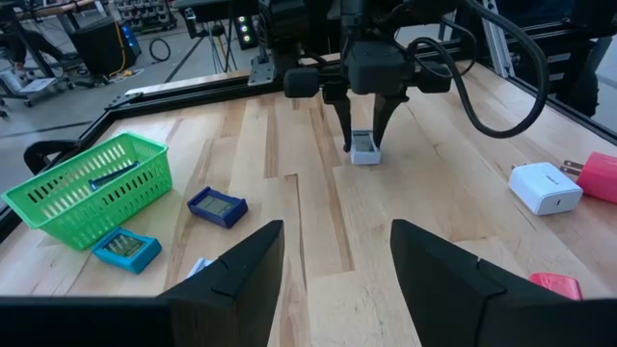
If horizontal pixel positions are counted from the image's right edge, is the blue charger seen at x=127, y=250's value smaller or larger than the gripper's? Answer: larger
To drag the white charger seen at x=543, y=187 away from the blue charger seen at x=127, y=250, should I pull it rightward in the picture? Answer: yes
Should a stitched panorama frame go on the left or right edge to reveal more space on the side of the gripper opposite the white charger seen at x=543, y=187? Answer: left
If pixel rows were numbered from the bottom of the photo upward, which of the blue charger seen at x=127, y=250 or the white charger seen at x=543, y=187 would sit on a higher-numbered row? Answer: the white charger
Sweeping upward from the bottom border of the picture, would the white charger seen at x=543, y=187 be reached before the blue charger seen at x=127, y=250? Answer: no
